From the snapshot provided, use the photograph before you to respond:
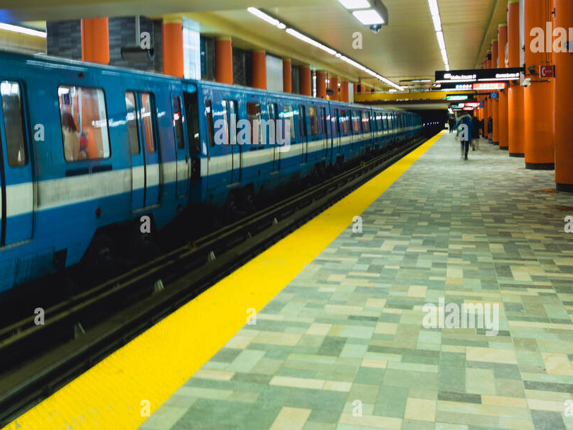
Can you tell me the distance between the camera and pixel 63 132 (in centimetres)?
637

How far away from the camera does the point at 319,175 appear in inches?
776

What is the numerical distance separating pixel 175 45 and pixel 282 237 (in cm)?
1044

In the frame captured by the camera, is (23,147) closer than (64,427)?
No

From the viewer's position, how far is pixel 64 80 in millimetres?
6429

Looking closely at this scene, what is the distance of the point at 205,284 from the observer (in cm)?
716

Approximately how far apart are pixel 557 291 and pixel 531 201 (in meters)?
7.07

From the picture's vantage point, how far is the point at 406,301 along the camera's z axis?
5931mm

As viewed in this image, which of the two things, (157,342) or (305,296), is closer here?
(157,342)

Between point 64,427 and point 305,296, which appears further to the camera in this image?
point 305,296

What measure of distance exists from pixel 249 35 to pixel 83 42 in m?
9.95

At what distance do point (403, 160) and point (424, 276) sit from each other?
824 inches

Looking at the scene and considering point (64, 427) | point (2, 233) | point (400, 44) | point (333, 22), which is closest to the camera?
point (64, 427)

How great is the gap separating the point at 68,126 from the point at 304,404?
417cm

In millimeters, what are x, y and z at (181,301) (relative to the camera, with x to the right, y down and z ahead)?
(-1084, 883, 6461)

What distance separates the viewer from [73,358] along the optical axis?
15.6 ft

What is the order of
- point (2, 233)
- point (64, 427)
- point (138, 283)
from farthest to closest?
point (138, 283) > point (2, 233) > point (64, 427)

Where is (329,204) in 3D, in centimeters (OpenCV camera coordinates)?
(93, -25, 1373)

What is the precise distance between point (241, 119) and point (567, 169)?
7.36 metres

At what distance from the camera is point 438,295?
6.14 metres

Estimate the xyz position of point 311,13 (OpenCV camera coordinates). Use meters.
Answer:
(0.78, -6.32, 19.33)

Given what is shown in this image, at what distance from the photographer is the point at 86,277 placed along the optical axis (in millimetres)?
7414

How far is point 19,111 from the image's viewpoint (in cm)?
572
